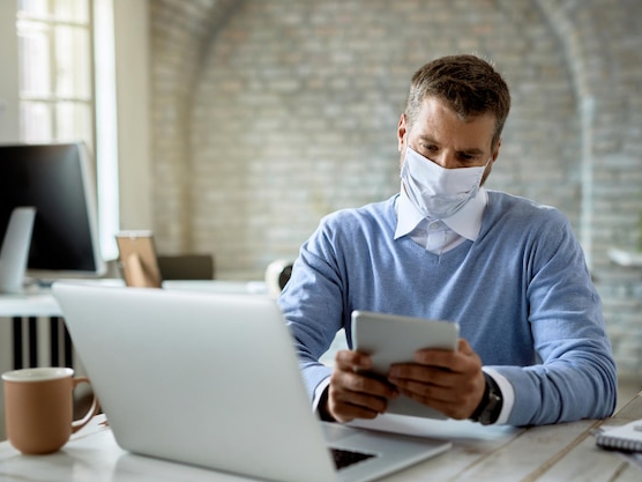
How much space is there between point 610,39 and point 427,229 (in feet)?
13.7

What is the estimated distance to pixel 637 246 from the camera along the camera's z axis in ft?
18.1

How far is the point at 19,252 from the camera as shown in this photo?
3295 millimetres

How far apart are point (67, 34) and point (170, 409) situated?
4.12 metres

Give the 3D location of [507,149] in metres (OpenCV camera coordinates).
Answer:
(1.17, -0.57, 5.89)

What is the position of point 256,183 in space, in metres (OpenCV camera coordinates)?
(-0.42, -0.38, 6.18)

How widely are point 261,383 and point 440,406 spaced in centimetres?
33

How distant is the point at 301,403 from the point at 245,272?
5.19 meters

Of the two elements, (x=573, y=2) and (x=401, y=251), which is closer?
(x=401, y=251)

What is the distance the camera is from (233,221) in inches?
245

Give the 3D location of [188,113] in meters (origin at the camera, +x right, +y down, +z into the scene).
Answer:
(-0.87, -0.84, 6.21)

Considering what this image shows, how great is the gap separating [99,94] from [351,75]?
67.2 inches

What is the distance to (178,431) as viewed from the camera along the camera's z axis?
1.14 m

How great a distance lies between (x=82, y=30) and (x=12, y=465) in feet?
13.6

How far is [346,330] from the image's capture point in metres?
1.79

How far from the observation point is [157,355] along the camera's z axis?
1093 millimetres

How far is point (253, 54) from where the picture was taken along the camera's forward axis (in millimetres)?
6144

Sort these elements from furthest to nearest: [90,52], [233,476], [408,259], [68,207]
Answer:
1. [90,52]
2. [68,207]
3. [408,259]
4. [233,476]

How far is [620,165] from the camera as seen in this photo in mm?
5534

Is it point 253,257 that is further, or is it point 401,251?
point 253,257

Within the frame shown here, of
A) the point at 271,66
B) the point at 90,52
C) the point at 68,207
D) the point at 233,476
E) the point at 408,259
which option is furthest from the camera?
the point at 271,66

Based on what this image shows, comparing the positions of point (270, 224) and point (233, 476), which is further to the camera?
point (270, 224)

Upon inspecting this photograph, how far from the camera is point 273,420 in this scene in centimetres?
103
